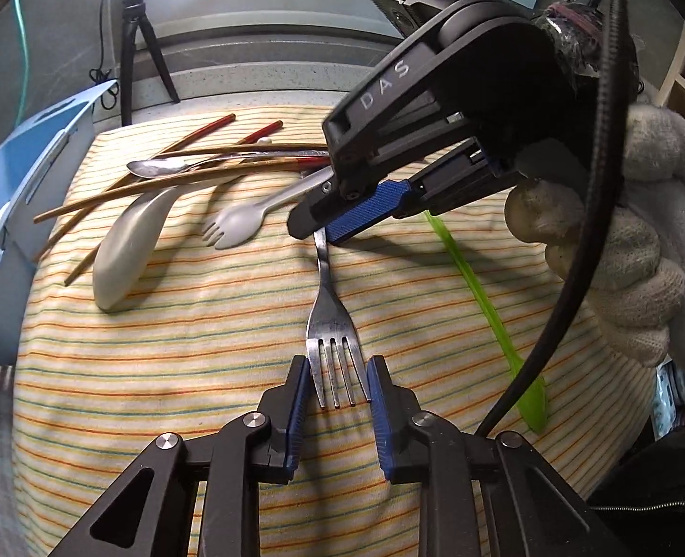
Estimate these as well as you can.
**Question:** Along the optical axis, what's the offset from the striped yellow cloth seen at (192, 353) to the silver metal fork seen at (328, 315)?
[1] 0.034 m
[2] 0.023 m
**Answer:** [2] 0.023 m

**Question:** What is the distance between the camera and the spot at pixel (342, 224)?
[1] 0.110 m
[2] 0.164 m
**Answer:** [2] 0.164 m

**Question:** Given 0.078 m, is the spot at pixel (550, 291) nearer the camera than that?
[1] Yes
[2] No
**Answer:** [2] No

